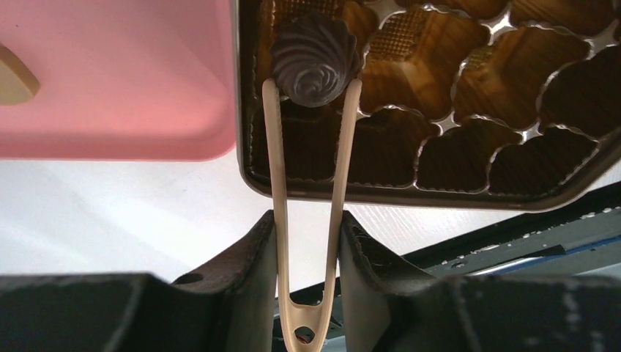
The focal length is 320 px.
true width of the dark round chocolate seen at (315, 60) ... 2.9 centimeters
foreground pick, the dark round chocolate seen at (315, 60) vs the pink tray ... The dark round chocolate
